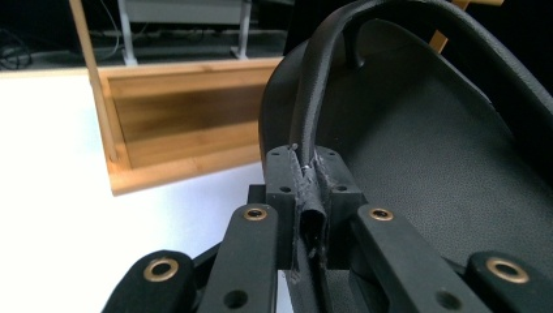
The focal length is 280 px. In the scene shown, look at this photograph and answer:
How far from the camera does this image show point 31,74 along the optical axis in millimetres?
366

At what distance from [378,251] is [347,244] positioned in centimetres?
2.1

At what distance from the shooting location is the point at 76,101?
0.343m

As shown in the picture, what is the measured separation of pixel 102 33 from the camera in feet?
6.014

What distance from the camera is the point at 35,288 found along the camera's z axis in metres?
0.186

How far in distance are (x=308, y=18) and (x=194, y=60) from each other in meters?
0.824

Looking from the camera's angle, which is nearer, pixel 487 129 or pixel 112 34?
pixel 487 129

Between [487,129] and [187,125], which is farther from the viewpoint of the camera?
[187,125]

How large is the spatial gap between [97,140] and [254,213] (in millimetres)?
292

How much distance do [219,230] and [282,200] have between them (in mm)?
178

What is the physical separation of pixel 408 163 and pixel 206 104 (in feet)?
0.888

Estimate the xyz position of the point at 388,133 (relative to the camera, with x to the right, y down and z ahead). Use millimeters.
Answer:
(82, -17, 208)

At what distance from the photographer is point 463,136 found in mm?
208

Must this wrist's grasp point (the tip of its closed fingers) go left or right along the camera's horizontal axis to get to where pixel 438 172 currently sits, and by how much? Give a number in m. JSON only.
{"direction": "right", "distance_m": 0.101}

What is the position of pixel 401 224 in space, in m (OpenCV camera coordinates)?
(0.031, 0.017, 0.071)

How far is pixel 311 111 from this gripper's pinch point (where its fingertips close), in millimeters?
33

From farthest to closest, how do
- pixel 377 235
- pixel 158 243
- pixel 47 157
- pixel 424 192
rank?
pixel 47 157
pixel 158 243
pixel 424 192
pixel 377 235

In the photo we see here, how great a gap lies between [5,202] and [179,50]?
6.543 feet

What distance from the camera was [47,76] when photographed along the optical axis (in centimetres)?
37.1

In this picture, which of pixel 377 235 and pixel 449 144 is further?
pixel 449 144

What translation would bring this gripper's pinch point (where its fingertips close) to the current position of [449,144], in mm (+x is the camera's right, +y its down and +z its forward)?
(116, -17, 91)

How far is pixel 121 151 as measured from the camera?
0.923 feet

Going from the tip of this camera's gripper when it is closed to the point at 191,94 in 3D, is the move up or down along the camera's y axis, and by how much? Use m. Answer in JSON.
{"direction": "up", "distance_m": 0.093}

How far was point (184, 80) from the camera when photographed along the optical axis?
415 mm

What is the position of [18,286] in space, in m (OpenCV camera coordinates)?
(-0.170, 0.085, 0.186)

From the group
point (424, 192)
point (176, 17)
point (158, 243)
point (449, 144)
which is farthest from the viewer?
point (176, 17)

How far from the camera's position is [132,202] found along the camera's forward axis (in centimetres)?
25.0
